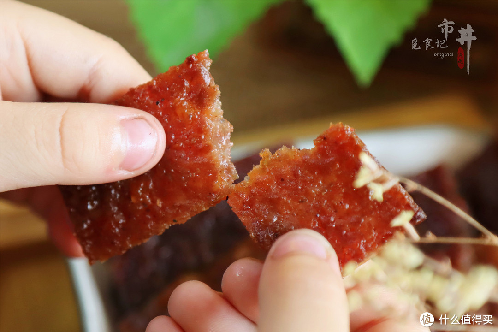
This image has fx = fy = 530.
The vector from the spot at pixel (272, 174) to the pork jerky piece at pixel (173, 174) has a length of 0.020 meters.
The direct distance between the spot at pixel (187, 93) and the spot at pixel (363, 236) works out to 0.042 meters.
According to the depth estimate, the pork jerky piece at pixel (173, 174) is 0.104 meters from the camera.
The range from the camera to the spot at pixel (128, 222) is 0.109 meters.
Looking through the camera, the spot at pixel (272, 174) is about 0.098 meters away.
